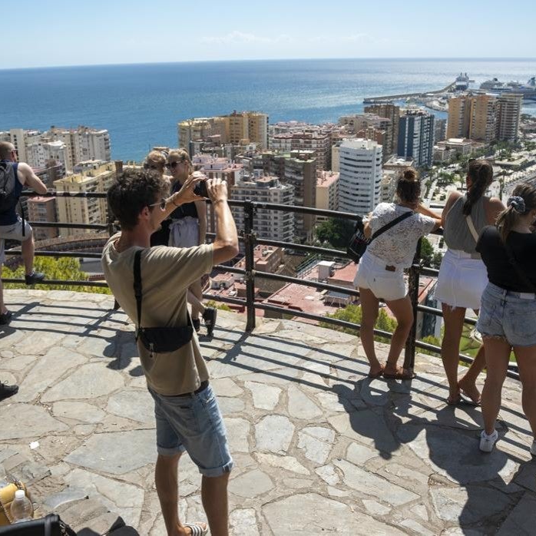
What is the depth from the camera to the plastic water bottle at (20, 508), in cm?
221.3
